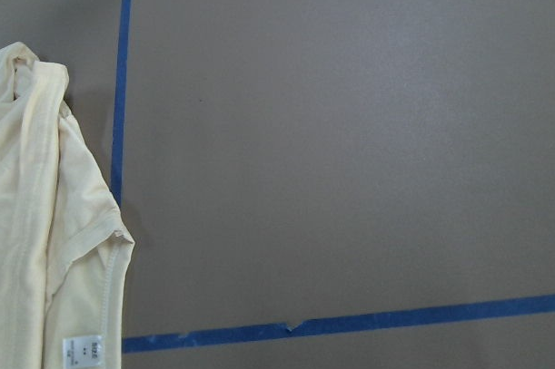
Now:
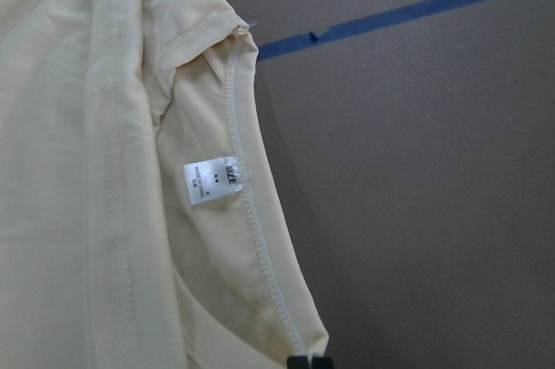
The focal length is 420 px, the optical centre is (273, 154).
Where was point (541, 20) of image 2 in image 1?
[482, 357]
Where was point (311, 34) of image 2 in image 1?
[285, 325]
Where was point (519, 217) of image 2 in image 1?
out of view
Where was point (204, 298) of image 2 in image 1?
out of view
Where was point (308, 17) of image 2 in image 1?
[285, 305]
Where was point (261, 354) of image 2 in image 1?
out of view
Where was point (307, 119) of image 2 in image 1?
out of view
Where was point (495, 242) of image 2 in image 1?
out of view
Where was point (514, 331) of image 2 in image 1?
out of view
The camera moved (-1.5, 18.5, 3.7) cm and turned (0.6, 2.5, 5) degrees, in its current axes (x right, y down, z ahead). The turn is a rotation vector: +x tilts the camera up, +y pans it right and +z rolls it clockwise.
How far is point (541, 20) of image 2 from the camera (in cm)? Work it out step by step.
Match in image 1: (482, 357)
Lens distortion: small
Without the rotation = (482, 357) rotated by (-0.6, -2.5, -5) degrees = (477, 340)
Shift in y = 340 - 20 = 320 px
Pixels from centre = 340 - 154 = 186 px
Depth = (focal length * move down - pixels from centre * move ahead) / shift = (420 * 18.5 - 186 * 3.7) / 320 = (7770 - 688.2) / 320 = 7081.8 / 320 = 22.1 cm
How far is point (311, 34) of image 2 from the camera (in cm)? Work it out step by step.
Match in image 1: (285, 325)
Lens distortion: small
Without the rotation = (285, 325) rotated by (-0.6, -2.5, -5) degrees = (282, 329)
Shift in y = 329 - 34 = 295 px
Pixels from centre = 329 - 154 = 175 px
Depth = (focal length * move down - pixels from centre * move ahead) / shift = (420 * 18.5 - 175 * 3.7) / 295 = (7770 - 647.5) / 295 = 7122.5 / 295 = 24.1 cm
